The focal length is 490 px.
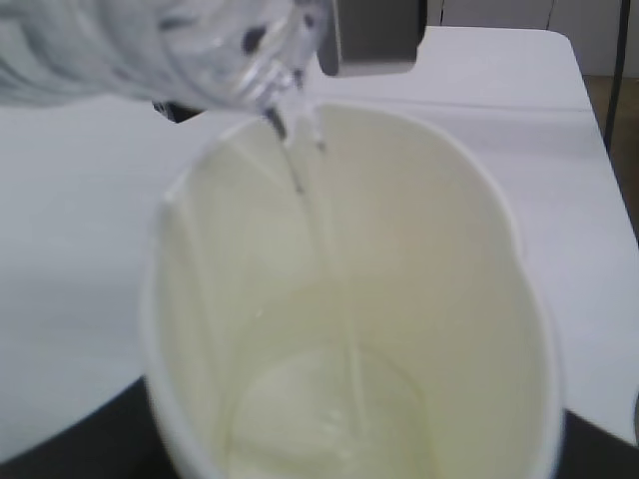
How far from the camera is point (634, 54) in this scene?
1.618m

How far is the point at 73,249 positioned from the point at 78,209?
0.040 m

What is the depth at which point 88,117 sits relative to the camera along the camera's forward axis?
0.406 meters

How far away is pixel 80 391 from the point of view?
209mm

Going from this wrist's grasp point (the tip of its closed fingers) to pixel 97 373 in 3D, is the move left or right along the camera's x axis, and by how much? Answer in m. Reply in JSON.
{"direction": "left", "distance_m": 0.099}

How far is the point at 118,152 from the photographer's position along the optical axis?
361 mm

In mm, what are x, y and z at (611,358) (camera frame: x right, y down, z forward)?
(125, 58, 212)

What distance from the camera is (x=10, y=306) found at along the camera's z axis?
0.812 feet

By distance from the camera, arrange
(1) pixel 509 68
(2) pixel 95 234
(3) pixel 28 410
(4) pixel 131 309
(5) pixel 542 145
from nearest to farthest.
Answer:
(3) pixel 28 410 < (4) pixel 131 309 < (2) pixel 95 234 < (5) pixel 542 145 < (1) pixel 509 68

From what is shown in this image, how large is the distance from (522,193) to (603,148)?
0.083 metres

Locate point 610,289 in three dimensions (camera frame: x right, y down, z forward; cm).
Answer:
(14.1, 3.2, 24.1)

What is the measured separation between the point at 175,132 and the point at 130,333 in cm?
19.3

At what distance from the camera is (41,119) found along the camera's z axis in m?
0.407

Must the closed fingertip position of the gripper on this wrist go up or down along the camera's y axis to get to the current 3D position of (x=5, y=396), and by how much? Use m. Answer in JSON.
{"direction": "down", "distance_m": 0.038}

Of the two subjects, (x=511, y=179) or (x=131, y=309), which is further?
(x=511, y=179)

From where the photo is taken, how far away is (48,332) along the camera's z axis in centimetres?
23.4

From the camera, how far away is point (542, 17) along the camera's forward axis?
1.641 metres

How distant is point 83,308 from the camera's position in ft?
0.804

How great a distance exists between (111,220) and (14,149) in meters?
0.136

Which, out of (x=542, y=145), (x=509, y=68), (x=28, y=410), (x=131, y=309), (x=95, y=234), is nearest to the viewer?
(x=28, y=410)

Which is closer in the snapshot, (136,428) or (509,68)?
(136,428)

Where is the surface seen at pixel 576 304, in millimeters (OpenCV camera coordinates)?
(122, 39, 235)

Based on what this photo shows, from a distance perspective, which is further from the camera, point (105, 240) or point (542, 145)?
point (542, 145)

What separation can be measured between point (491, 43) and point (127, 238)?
0.390 meters

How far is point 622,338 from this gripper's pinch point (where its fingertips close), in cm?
16.5

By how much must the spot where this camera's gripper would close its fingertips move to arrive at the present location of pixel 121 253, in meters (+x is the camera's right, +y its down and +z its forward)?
(-0.113, -0.018, 0.155)

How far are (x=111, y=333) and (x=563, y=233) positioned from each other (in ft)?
0.789
